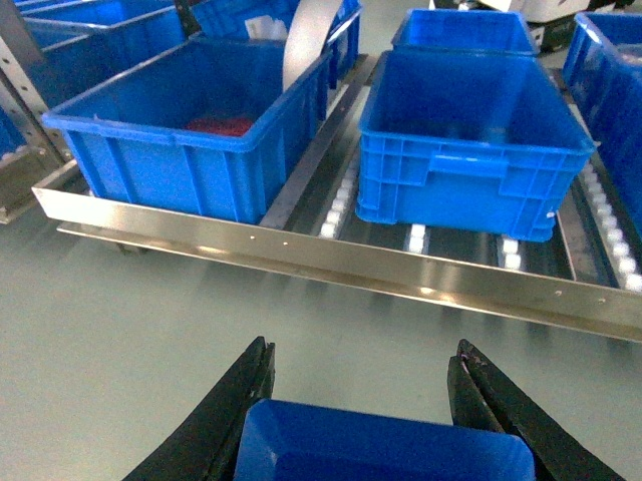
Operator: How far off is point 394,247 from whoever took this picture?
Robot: Its depth is about 65.3 centimetres.
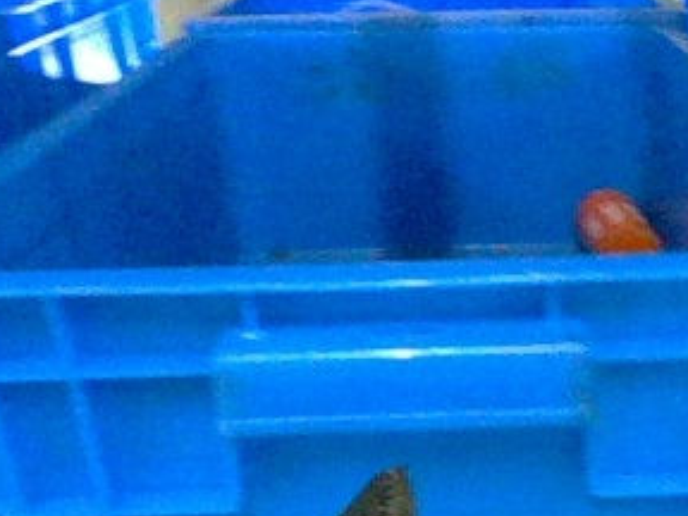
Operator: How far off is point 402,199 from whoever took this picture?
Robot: Its depth is about 69.0 centimetres.
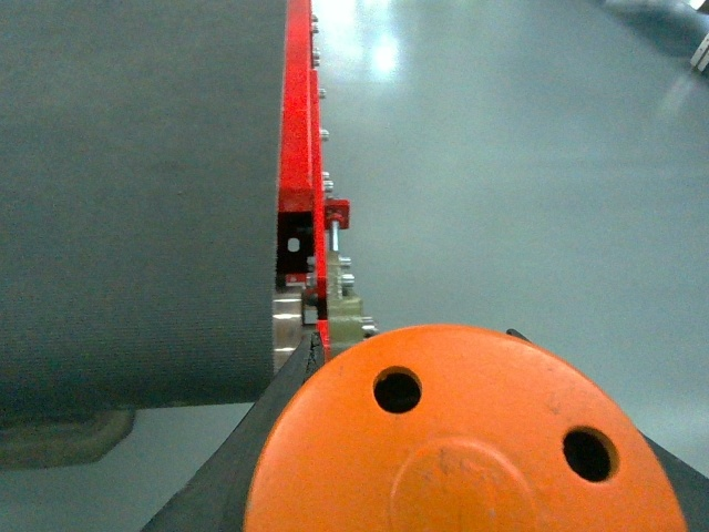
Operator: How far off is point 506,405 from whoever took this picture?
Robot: Its depth is about 7.0 centimetres.
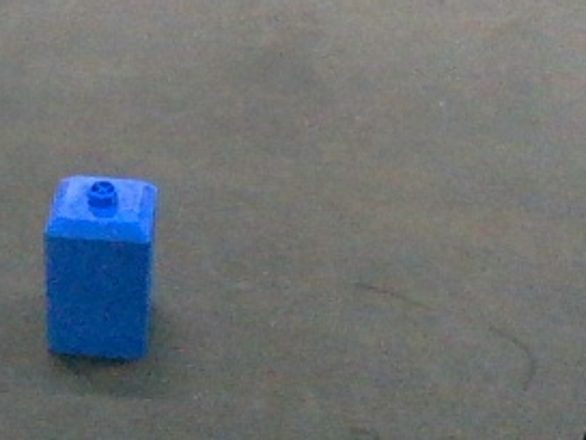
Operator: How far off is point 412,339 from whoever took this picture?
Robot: Its depth is about 43.4 centimetres.
